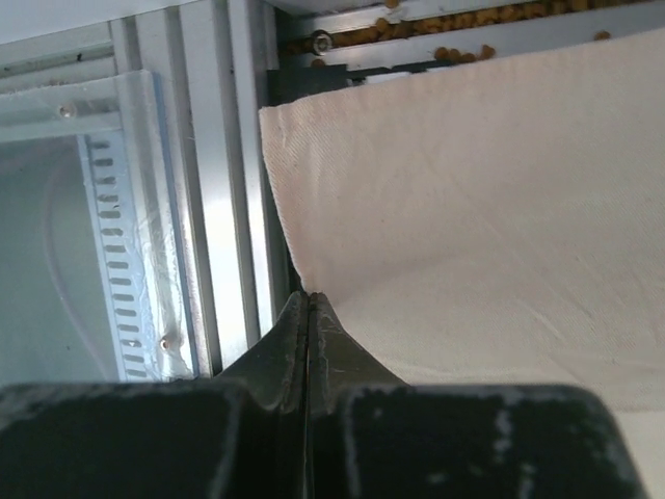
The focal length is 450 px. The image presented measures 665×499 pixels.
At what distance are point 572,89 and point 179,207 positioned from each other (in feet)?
0.665

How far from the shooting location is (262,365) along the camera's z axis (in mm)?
87

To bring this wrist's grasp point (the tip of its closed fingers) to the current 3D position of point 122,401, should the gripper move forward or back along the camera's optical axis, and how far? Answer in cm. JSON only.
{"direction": "back", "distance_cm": 11.6}

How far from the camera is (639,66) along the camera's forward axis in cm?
16.6

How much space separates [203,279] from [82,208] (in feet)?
0.330

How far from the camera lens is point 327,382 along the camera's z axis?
3.05 inches

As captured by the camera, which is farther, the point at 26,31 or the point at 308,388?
the point at 26,31

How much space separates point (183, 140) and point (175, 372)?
148mm

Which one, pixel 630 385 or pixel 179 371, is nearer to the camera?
pixel 630 385

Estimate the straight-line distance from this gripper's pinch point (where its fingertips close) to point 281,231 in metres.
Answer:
0.102

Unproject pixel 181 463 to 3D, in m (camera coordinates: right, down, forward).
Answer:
(-0.010, 0.015, 0.030)

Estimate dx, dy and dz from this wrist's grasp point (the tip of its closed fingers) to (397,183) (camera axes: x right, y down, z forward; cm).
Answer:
(3.6, -4.7, 4.5)

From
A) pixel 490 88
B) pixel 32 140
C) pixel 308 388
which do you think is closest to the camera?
pixel 308 388

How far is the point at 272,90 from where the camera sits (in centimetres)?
23.4

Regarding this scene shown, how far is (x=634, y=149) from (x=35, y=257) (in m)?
0.362

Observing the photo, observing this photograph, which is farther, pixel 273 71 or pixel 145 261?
pixel 145 261

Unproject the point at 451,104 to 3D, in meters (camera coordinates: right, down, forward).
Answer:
(0.048, -0.059, 0.183)

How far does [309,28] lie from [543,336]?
20.2 cm

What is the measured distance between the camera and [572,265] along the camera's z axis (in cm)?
19.9

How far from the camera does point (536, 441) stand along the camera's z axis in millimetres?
32

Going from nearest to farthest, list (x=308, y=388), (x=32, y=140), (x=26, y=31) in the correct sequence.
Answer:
(x=308, y=388)
(x=26, y=31)
(x=32, y=140)

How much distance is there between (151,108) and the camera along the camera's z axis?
0.248m

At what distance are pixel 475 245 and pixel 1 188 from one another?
32.4 cm

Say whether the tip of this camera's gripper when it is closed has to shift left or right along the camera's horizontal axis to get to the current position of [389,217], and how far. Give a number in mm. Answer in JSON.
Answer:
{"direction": "right", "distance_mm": 33}

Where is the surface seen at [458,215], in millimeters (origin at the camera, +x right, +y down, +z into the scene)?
(55, -15, 199)

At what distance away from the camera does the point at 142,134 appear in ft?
0.833

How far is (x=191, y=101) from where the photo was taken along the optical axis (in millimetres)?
239
